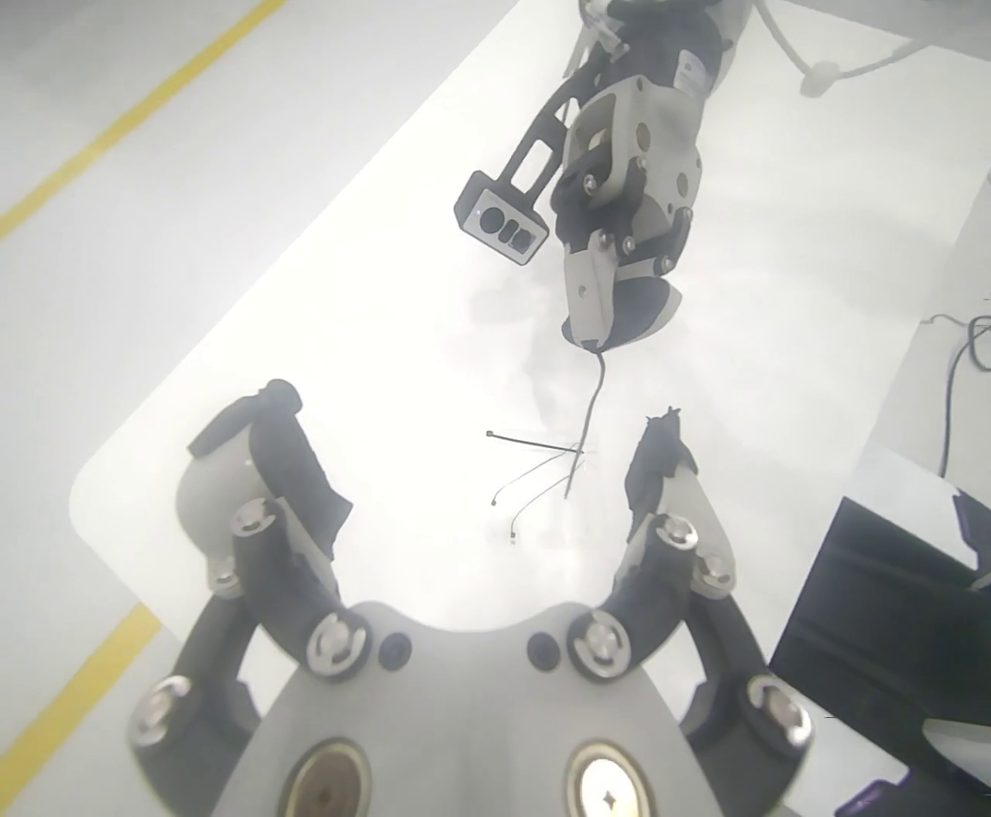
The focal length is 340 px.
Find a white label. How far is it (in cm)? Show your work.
Location: (690, 77)
Opposite edges: (689, 96), (697, 57)
Apparent size = √((697 − 689)² + (96 − 57)²) = 40 px
Actual size ≈ 2.1 cm
Depth = focal length × actual size ÷ apparent size = 340 × 2.1 ÷ 40 = 17.9 cm
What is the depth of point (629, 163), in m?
0.167
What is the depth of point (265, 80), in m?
1.430
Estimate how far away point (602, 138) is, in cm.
18.0
